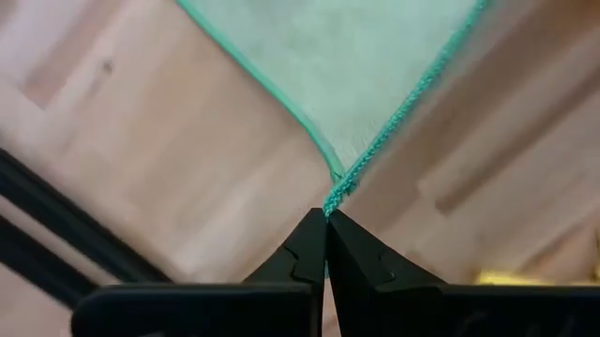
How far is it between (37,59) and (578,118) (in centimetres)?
43.9

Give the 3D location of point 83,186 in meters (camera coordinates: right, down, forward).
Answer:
(-0.185, 0.013, 0.255)

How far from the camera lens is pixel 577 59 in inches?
9.54

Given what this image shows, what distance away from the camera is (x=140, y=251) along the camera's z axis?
0.889 feet

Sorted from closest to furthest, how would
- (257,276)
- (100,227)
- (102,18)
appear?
(257,276) → (102,18) → (100,227)

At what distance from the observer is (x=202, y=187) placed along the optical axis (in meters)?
0.26

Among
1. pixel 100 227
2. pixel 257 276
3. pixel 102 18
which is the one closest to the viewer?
pixel 257 276

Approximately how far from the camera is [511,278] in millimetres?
293

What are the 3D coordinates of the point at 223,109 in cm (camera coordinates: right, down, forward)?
(-6.3, -4.9, 24.3)

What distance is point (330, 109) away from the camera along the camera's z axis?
245 mm

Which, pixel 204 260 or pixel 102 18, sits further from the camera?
pixel 204 260

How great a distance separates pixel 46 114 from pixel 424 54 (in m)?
0.30

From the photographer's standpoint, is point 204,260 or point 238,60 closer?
point 238,60

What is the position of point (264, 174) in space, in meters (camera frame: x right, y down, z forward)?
(-0.032, 0.002, 0.257)

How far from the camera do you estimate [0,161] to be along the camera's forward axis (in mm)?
238

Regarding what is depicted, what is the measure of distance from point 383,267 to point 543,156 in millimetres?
279

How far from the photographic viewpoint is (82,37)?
0.742 ft

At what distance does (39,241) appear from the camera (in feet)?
0.82

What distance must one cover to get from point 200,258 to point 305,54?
0.20m

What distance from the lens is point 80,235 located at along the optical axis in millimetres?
251

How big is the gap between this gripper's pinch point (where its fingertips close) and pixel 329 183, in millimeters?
153

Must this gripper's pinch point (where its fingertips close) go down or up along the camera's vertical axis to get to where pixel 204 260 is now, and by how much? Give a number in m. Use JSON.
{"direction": "down", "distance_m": 0.062}

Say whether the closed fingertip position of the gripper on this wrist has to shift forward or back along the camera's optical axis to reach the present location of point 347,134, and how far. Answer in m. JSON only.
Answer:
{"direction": "forward", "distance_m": 0.141}

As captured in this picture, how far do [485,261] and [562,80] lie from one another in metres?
0.17

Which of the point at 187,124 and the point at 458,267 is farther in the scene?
the point at 458,267

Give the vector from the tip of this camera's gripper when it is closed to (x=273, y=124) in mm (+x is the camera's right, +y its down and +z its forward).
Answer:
(-34, -58, 137)

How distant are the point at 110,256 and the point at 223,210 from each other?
10.3 centimetres
